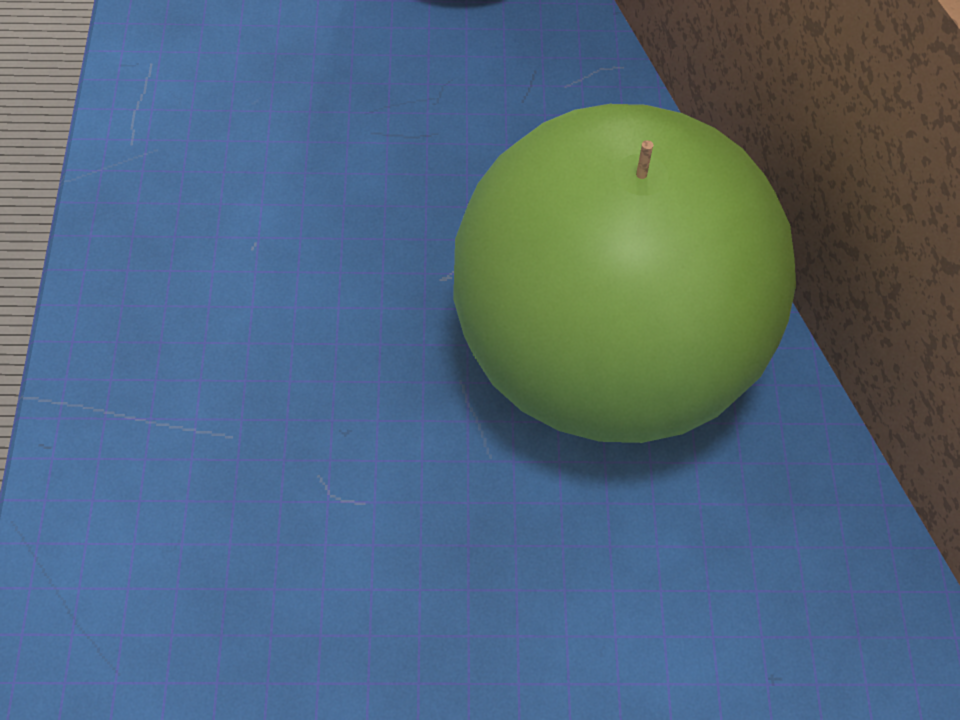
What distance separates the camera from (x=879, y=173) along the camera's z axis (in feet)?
1.07

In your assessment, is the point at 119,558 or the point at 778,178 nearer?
the point at 119,558

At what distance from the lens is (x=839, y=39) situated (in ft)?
1.07

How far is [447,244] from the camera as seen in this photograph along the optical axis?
0.40m

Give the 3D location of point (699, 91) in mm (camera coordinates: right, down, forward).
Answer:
(64, -78, 410)

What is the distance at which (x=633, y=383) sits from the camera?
316 mm

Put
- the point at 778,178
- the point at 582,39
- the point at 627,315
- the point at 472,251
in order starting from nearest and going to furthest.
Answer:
1. the point at 627,315
2. the point at 472,251
3. the point at 778,178
4. the point at 582,39

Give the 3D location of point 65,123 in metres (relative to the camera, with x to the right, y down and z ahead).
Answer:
(-0.454, -0.259, 1.542)

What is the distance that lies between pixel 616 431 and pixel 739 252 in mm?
51

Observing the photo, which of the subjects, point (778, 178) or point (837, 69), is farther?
point (778, 178)

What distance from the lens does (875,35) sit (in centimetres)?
31.2

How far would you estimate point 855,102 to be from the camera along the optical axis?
32.8cm

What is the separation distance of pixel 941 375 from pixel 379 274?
153mm

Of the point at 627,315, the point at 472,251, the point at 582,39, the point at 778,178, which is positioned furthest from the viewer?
the point at 582,39

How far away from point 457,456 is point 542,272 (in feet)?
0.23

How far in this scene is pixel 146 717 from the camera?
32.5 centimetres

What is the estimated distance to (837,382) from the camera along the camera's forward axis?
378 mm

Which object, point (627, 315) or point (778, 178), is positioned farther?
point (778, 178)

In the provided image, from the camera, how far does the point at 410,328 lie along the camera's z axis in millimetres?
384

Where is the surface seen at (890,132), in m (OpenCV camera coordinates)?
(0.093, -0.051, 0.318)

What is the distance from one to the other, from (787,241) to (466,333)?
0.08m

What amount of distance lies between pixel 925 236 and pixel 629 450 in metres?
0.09

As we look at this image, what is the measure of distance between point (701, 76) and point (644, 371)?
0.419 feet
